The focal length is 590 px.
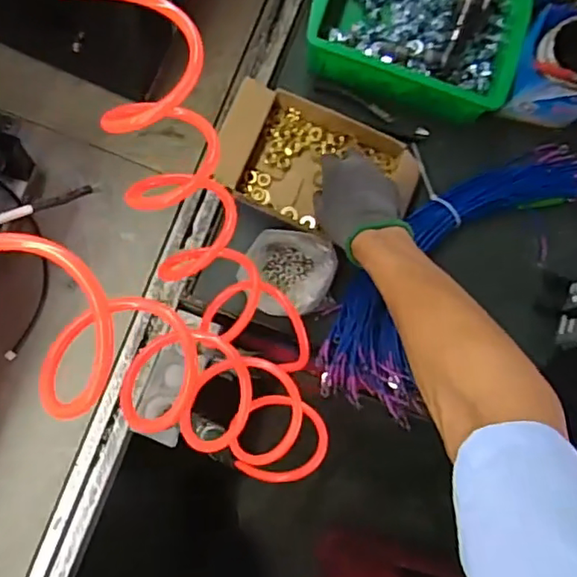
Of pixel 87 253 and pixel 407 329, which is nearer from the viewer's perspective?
pixel 407 329

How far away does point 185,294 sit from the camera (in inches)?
26.84

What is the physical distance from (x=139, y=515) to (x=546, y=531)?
43.69 inches

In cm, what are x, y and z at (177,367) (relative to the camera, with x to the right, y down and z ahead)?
(-13.1, 9.4, 68.6)

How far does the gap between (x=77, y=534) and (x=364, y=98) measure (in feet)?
2.035

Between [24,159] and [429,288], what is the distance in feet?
1.552

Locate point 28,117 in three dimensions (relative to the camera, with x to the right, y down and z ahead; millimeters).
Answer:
(-316, -207, 708)

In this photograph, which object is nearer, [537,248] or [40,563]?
[40,563]

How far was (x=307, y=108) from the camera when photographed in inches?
28.03

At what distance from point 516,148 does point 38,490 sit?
73.5 cm

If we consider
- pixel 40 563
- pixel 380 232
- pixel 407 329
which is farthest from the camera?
pixel 40 563

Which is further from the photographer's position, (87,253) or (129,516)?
(129,516)

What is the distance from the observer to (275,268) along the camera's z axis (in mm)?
703

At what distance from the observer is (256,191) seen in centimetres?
70.7

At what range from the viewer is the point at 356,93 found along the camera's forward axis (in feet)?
2.455

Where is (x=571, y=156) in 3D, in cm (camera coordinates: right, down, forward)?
(35.1, -16.4, 74.6)

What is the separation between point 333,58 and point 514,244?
0.319 meters

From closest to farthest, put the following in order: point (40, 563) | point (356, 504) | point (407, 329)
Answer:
point (407, 329)
point (40, 563)
point (356, 504)

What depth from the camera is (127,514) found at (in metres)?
1.214

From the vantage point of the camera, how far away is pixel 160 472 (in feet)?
4.057

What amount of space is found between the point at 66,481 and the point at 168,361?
0.174 m

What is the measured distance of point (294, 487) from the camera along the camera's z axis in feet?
4.812

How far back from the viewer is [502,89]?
0.699 m
